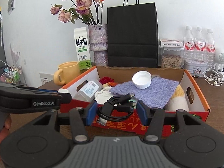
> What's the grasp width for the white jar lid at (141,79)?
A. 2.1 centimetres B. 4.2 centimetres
B. 4.2 centimetres
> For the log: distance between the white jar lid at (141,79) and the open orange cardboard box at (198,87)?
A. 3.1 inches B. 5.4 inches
B. 5.4 inches
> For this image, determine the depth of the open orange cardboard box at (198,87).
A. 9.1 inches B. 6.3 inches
A. 9.1 inches
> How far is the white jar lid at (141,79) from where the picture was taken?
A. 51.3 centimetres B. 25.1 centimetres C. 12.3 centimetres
B. 25.1 centimetres
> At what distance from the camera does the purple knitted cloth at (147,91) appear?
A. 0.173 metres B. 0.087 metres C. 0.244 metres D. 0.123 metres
C. 0.244 metres
